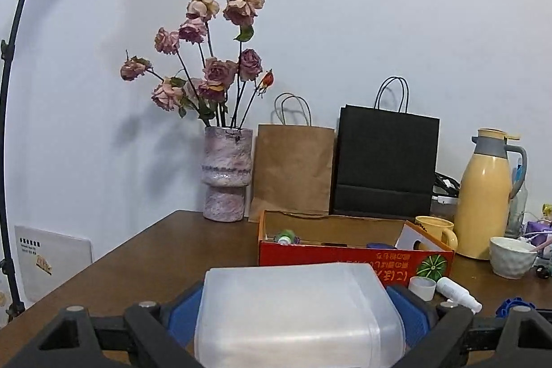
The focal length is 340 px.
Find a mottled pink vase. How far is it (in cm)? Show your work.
Position in the image: (228, 147)
Edge pixels: (202, 173), (250, 176)
Apparent span = √((250 - 202)² + (176 - 173)²) = 48 px
True span ≈ 12.2 cm
Depth = focal length × true span / apparent span = 340 × 12.2 / 48 = 86.4 cm
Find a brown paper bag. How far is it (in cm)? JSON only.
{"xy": [292, 157], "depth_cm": 85.5}
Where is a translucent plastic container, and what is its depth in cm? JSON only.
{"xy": [317, 321], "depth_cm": 11.5}
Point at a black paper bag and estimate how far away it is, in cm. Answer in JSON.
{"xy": [385, 157], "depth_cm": 80.4}
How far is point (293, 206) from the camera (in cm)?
85.8
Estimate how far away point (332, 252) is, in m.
0.50
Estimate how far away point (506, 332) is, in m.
0.08
